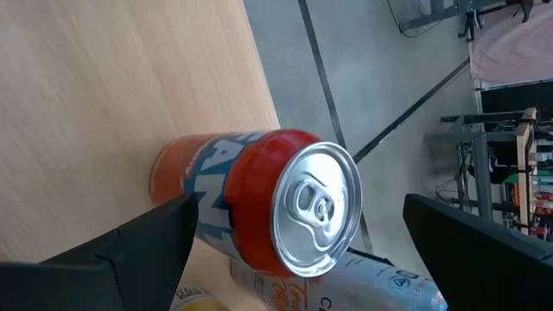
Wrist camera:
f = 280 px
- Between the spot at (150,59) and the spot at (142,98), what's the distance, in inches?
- 1.1 inches
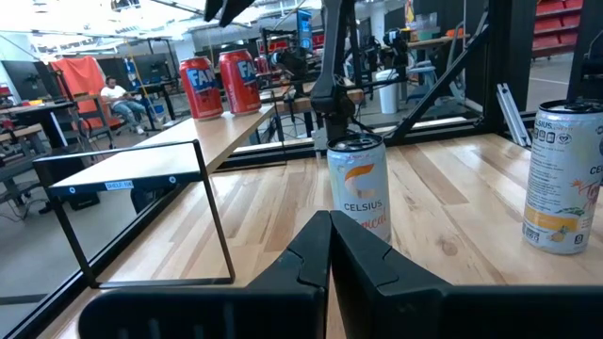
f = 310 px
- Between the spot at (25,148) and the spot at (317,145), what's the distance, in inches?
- 155.1 inches
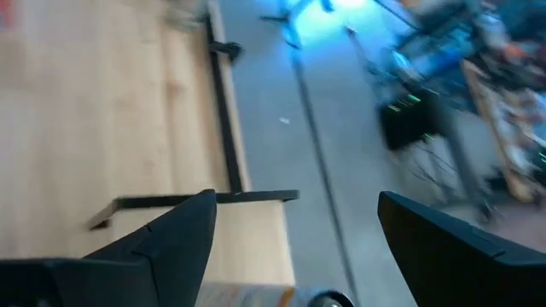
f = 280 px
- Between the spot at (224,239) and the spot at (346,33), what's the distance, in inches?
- 125.6 inches
